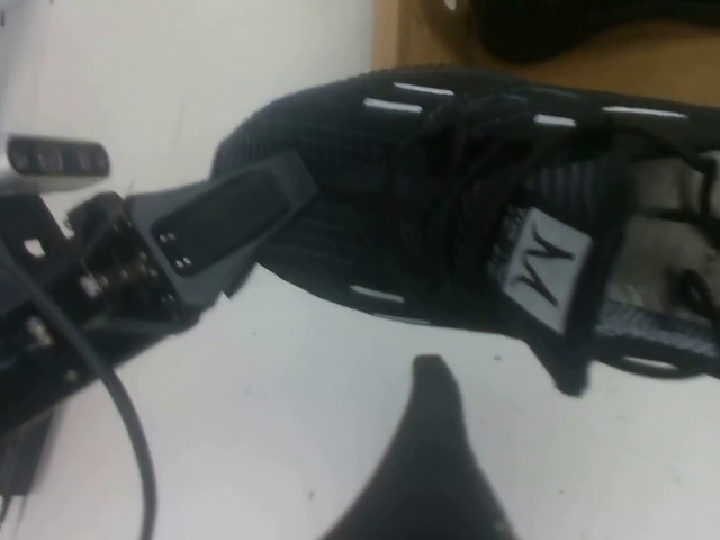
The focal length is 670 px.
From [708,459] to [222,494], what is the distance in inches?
16.07

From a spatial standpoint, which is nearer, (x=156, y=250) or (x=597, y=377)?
(x=156, y=250)

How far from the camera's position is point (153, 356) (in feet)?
2.386

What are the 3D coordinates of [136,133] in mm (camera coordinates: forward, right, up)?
(793, -249, 168)

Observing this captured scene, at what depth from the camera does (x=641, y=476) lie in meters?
0.414

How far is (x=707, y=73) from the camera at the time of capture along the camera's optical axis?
0.436 meters

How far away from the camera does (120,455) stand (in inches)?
28.26

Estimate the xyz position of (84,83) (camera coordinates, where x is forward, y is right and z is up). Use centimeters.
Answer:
(89.3, -34.7, 25.4)

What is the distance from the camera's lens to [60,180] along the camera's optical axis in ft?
1.131

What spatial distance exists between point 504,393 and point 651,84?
0.756 feet

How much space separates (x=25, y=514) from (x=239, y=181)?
2.286ft

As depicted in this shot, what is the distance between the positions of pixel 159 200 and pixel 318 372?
0.334m

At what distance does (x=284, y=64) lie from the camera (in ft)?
2.310

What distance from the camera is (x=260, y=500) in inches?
23.44

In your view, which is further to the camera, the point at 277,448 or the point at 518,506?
the point at 277,448

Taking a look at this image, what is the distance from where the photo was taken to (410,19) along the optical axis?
1.532 feet

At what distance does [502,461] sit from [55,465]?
548 mm

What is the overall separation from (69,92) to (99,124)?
11.2cm

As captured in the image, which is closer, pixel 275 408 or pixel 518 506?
pixel 518 506

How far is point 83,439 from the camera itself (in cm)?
76.0

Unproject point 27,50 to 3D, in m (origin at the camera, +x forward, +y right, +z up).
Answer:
(1.030, -0.487, 0.344)

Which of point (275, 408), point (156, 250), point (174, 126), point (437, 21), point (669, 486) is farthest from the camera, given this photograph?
point (174, 126)

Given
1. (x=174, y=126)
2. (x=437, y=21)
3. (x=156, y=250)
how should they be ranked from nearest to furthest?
(x=156, y=250) → (x=437, y=21) → (x=174, y=126)
